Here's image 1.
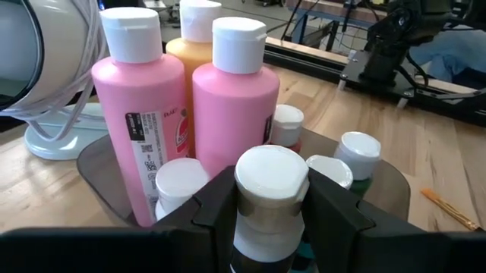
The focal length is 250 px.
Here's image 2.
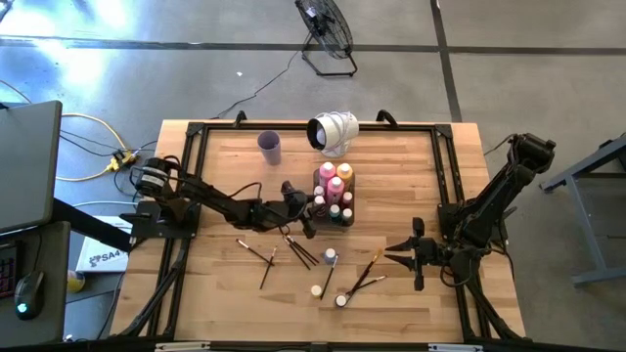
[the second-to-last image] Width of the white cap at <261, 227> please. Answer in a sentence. A gripper closing on the white cap at <261, 227> needs an opening of about 25 millimeters.
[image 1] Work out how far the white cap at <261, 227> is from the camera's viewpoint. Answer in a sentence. The white cap at <261, 227> appears at a camera distance of 91 millimeters.
